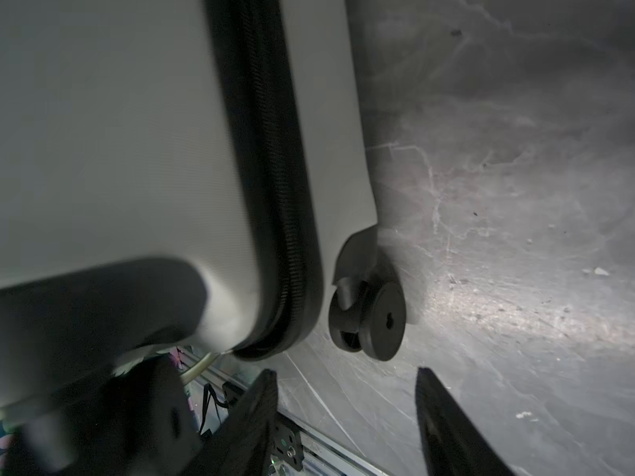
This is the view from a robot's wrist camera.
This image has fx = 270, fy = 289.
1. camera to the zip at column 270, row 185 distance pls
1. 31cm
2. 19cm
3. 12cm
4. 7cm
3.
2. How far does the spot at pixel column 494, row 64 sit from the zip at column 270, row 185?
1. 24cm
2. 15cm
3. 9cm
2.
3. From where the camera is, is the spot at pixel column 62, row 32 the more distant one compared to the spot at pixel column 437, row 329?
1. No
2. Yes
1.
4. Depth-wise, the spot at pixel column 575, row 300 or the spot at pixel column 208, row 234: which comes first?
1. the spot at pixel column 208, row 234
2. the spot at pixel column 575, row 300
1.
5. Give the depth of the spot at pixel column 494, row 64 relative to the camera.
1. 61cm
2. 30cm
3. 125cm
4. 15cm
4.
